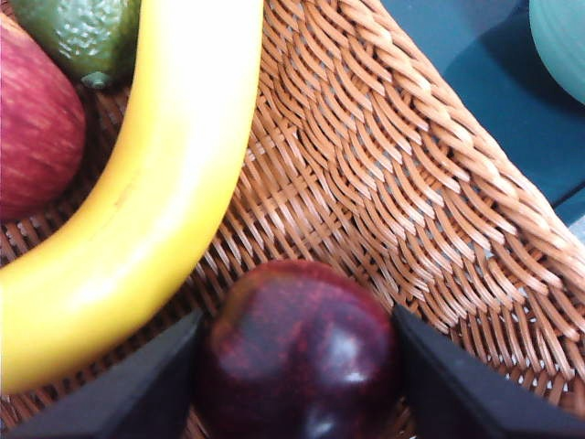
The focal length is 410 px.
How far back from the lens is pixel (255, 358)?

about 9.8 centimetres

How far back from the lens is pixel (426, 51)?

about 20.4 centimetres

How far back from the lens is pixel (5, 192)?

about 12.5 centimetres

How far back from the lens is pixel (541, 123)?

about 19.6 centimetres

How far back from the lens is pixel (390, 128)?

about 14.1 centimetres

How far back from the lens is pixel (311, 165)?

about 17.7 centimetres

